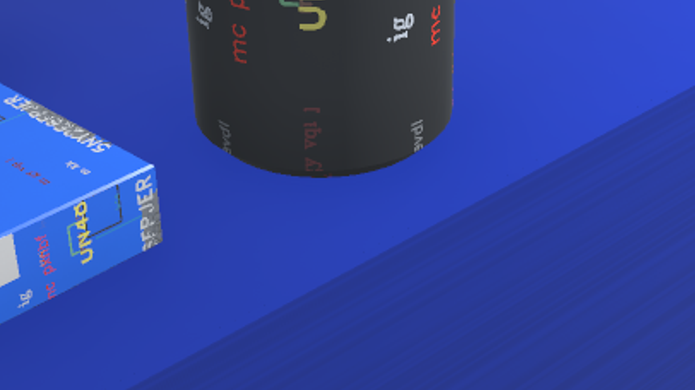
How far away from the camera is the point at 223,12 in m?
0.441

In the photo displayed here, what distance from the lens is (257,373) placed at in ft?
1.344

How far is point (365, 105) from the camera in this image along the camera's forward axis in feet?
1.470

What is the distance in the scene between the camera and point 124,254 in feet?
1.392

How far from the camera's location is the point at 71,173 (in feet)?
1.366

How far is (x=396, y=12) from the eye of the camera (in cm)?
43.7
